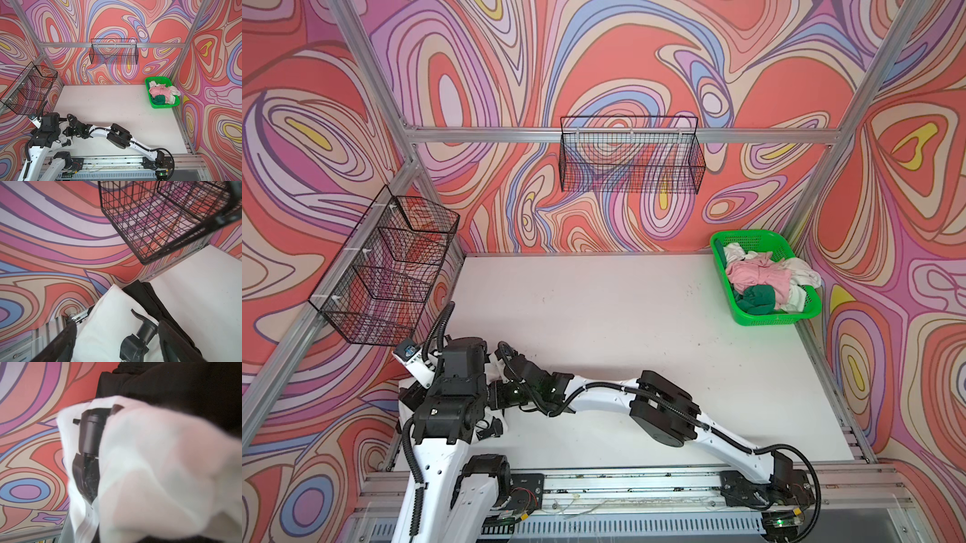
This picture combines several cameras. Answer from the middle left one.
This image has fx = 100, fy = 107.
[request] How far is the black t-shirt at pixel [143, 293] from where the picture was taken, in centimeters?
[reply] 32.0 cm
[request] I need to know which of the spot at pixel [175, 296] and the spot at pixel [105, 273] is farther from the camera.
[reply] The spot at pixel [175, 296]
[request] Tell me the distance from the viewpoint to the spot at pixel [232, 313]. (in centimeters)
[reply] 32.2 cm
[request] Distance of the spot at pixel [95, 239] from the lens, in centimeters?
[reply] 22.3 cm
